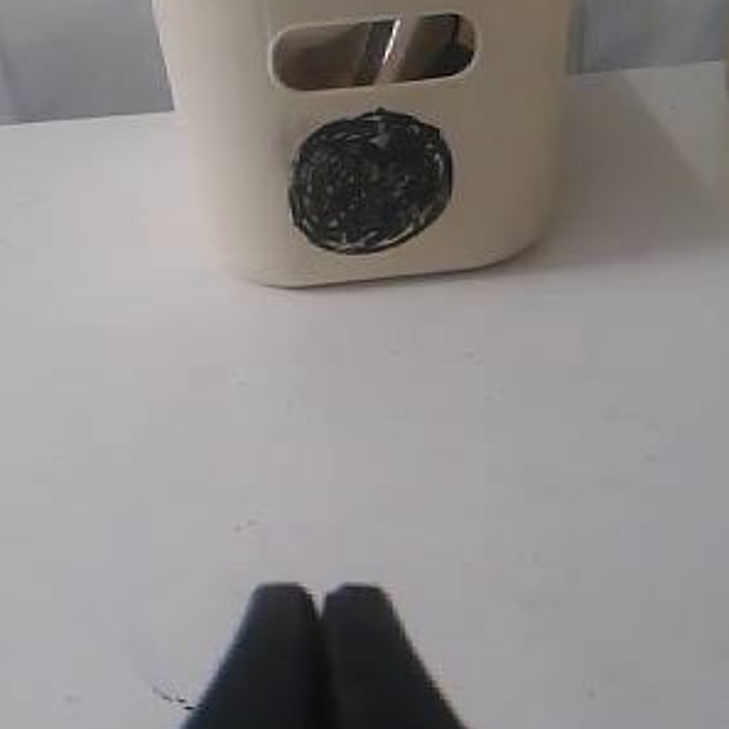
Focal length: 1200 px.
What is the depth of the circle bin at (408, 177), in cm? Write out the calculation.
Real span: about 15.8 cm
Edge pixels: (167, 71), (568, 30)
Span in pixels = sqrt((568 - 167)^2 + (71 - 30)^2) = 403 px
Depth = focal length * real span / span in pixels = 1200 * 15.8 / 403 = 47.0 cm
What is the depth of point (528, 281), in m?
0.515
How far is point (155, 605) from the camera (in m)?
0.371
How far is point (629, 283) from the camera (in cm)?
50.8
